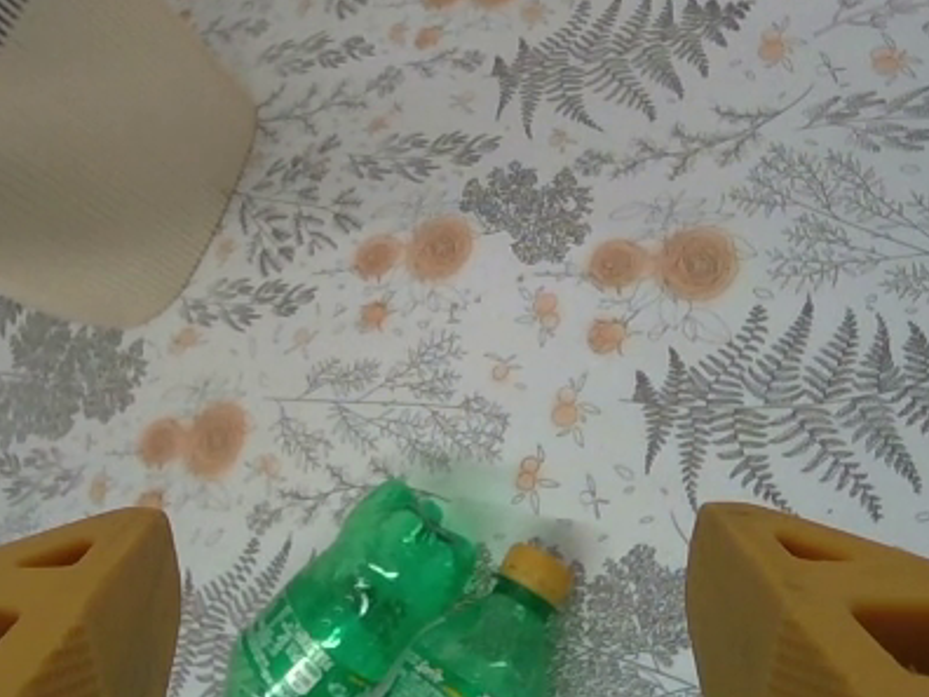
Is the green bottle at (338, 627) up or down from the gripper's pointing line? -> The gripper should go down.
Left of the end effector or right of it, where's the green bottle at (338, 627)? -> Left, as far as I can tell.
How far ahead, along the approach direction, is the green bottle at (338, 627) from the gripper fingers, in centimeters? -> About 20.6cm, forward only.
